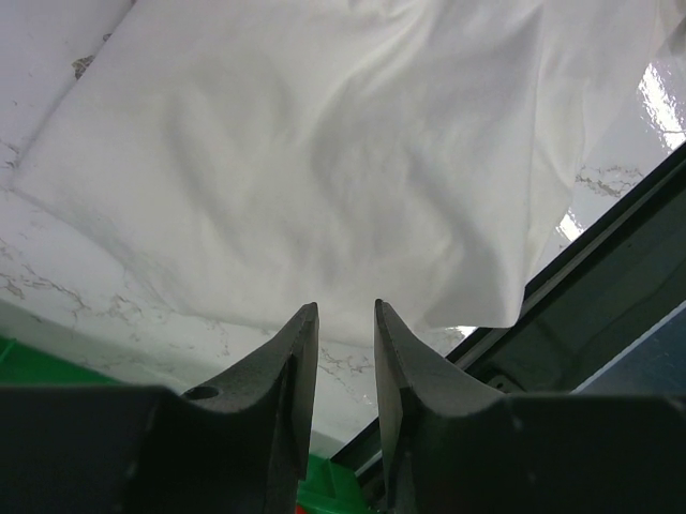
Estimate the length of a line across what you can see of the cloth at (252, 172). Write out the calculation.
True size ≈ 33.3 cm
Edges: (18, 172), (575, 172)
Size in the image = 575 - 18 = 557 px
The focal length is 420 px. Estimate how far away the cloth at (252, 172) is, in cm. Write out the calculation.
Distance = focal length · true size / size in the image = 420 · 33.3 / 557 = 25.1 cm
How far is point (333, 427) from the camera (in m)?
0.359
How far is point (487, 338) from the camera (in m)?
0.354
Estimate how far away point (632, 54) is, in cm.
25.7
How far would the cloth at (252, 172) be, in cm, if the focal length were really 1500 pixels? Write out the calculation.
Distance = focal length · true size / size in the image = 1500 · 33.3 / 557 = 89.7 cm
